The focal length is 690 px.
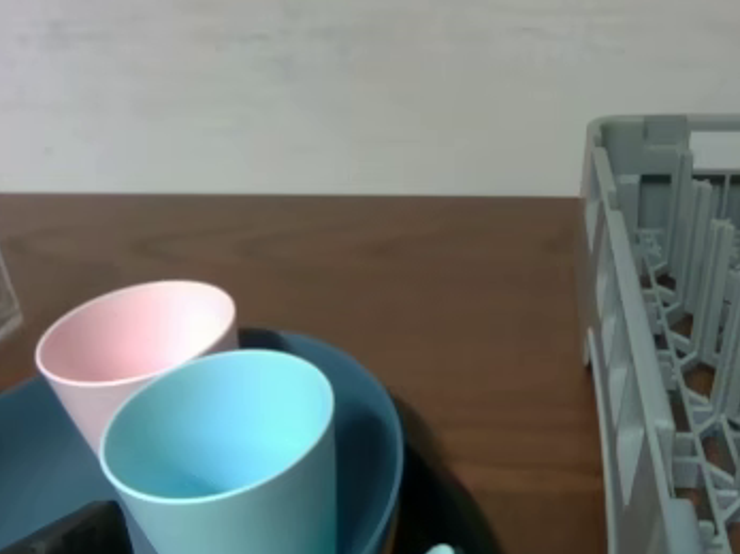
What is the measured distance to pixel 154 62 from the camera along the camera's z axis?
24.35 inches

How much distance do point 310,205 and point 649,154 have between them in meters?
0.30

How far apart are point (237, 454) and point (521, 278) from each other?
263mm

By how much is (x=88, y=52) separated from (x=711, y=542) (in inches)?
24.27

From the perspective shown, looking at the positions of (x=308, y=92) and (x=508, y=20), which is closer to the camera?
(x=508, y=20)

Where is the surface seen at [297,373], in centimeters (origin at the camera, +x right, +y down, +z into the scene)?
(-2.6, 3.6, 26.4)

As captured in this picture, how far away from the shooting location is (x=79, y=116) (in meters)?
0.66

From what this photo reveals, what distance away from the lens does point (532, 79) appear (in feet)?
1.79

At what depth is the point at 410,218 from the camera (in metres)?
0.58

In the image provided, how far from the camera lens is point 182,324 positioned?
327 millimetres

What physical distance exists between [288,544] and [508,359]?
0.646ft

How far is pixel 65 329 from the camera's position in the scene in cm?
30.9

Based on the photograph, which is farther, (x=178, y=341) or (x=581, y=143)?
(x=581, y=143)

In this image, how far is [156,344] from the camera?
0.33 metres

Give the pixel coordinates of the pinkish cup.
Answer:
[137,361]

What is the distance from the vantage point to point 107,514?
0.10 metres

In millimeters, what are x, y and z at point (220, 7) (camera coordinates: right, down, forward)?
(-114, -213, 582)

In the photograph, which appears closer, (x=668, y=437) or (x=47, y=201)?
(x=668, y=437)
